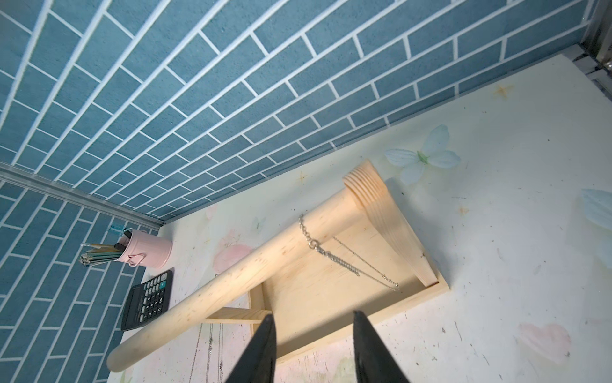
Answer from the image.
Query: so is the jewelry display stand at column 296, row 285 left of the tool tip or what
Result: Yes
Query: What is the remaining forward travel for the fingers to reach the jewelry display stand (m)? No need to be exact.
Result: 0.23 metres
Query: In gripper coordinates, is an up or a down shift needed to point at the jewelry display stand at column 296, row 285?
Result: Down
